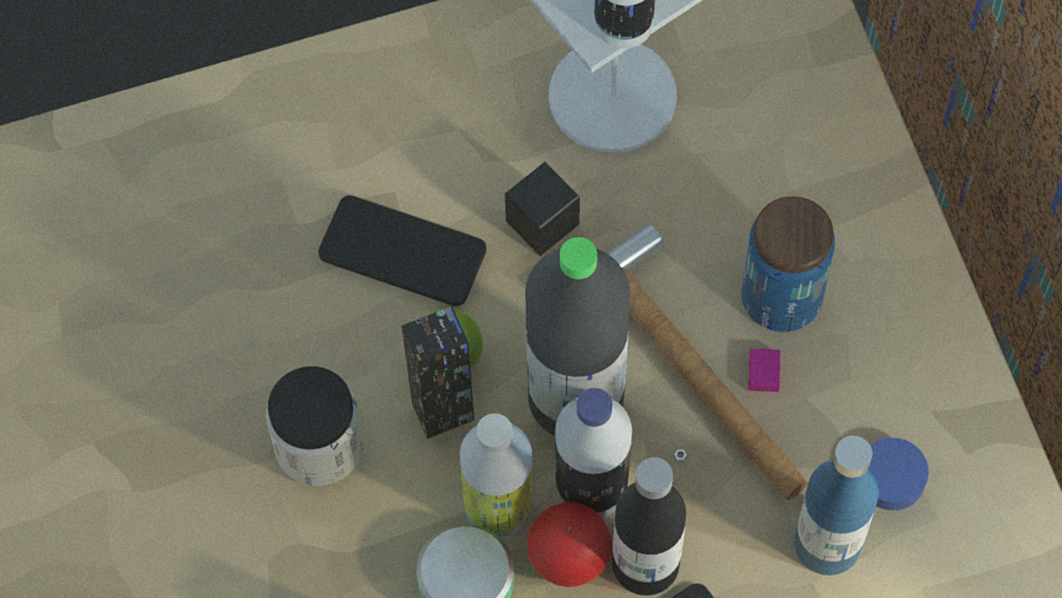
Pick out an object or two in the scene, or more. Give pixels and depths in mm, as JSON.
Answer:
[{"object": "jar", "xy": [787, 263], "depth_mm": 2363}]

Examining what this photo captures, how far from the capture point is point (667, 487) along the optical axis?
2189mm

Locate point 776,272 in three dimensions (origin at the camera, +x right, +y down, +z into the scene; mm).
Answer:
(216, -23, 2379)

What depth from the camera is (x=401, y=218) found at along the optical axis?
99.77 inches

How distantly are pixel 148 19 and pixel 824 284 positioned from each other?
3.938 ft

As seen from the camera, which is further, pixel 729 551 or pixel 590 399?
pixel 729 551

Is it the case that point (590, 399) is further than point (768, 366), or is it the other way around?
point (768, 366)

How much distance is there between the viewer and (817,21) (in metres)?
2.623

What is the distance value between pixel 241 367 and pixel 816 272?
1.753ft

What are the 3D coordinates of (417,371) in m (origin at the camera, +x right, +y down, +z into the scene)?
(-0.097, 0.062, 2.311)

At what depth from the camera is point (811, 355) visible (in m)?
2.483

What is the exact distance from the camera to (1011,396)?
2.466 m

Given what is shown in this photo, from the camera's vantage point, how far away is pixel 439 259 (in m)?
2.517

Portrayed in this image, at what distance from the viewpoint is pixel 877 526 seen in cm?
241.7

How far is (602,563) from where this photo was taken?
2.359 metres

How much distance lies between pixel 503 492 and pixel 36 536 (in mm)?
436

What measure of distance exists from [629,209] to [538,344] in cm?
30.0
